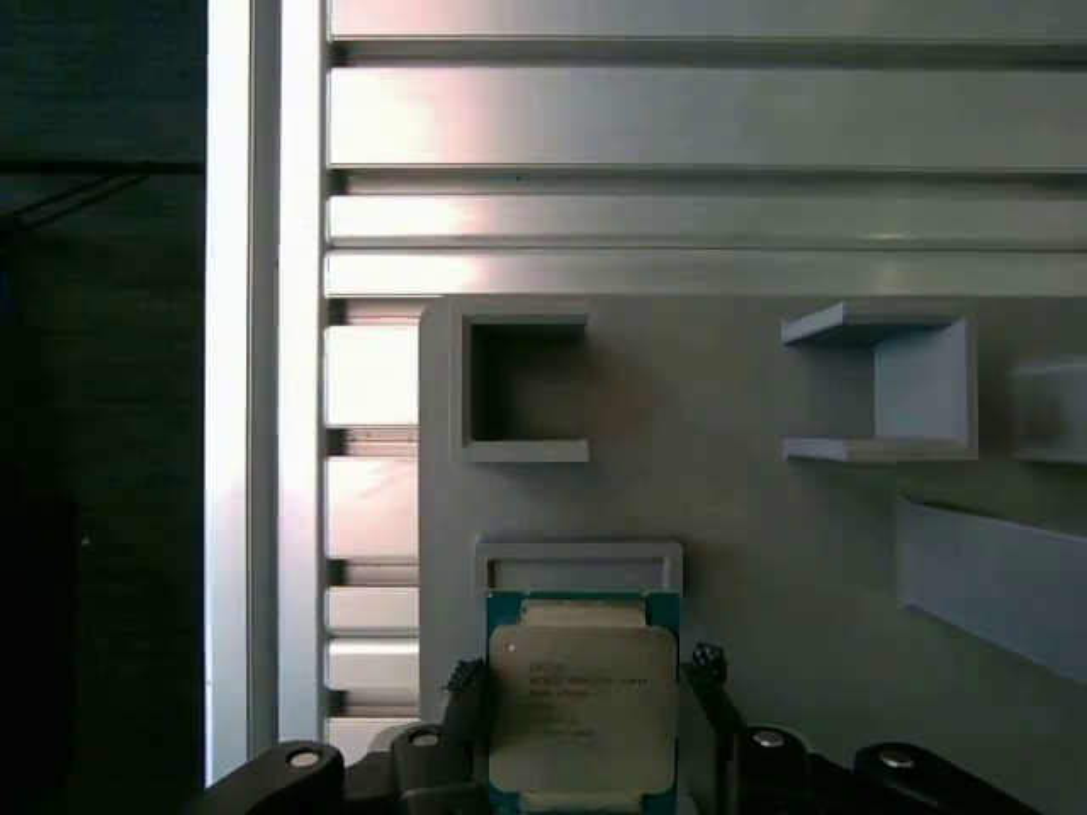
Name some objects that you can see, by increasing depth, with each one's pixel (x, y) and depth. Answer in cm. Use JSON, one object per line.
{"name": "gray plastic bracket", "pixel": [1018, 588], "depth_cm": 15.1}
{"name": "gray plastic bracket", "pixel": [897, 381], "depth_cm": 18.6}
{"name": "gray plastic bracket", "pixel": [498, 415], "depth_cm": 19.9}

